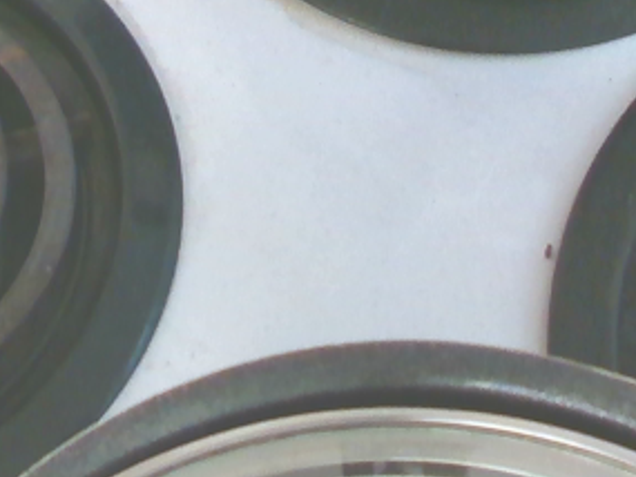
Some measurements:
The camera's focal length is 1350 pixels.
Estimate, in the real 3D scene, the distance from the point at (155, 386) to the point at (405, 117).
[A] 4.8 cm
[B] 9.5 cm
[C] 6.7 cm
B
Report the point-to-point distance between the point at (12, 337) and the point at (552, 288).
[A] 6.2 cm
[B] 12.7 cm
B
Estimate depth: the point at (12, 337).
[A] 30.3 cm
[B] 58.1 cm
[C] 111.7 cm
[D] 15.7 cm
A
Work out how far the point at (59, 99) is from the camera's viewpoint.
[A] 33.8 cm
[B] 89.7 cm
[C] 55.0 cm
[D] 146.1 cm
A
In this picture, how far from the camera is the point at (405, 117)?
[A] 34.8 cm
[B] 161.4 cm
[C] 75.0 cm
A
